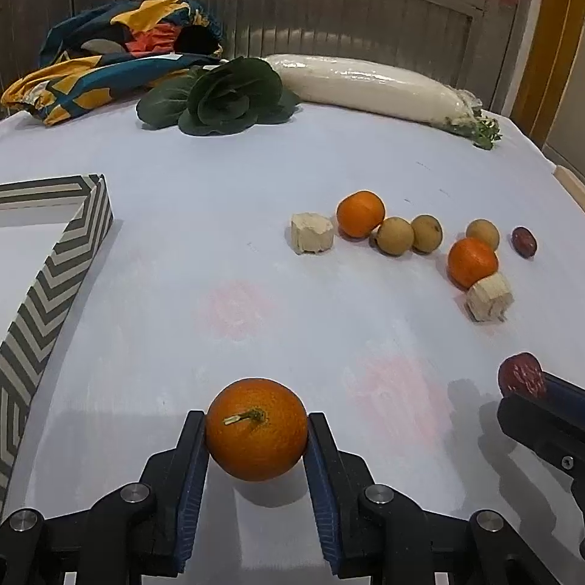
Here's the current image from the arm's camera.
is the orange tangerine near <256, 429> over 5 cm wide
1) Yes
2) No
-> 2
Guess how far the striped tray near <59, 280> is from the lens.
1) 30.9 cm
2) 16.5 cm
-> 2
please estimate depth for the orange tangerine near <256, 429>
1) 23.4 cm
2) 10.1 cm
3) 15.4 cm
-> 2
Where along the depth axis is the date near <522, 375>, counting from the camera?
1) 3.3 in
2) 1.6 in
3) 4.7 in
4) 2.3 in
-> 3
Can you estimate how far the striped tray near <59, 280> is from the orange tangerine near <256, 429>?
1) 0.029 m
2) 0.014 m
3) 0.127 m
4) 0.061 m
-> 3
